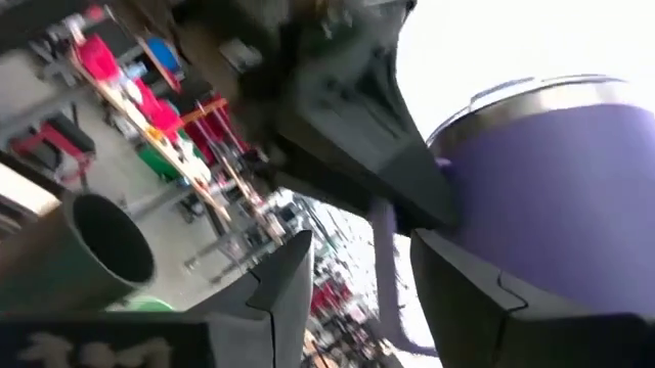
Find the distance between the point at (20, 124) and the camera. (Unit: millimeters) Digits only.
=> 1984
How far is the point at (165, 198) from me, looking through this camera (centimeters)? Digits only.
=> 306.9
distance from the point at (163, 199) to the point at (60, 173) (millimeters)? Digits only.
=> 922
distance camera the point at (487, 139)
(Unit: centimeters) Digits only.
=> 12.6
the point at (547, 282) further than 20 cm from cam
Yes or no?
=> no
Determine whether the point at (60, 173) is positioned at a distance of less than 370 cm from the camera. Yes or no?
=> yes
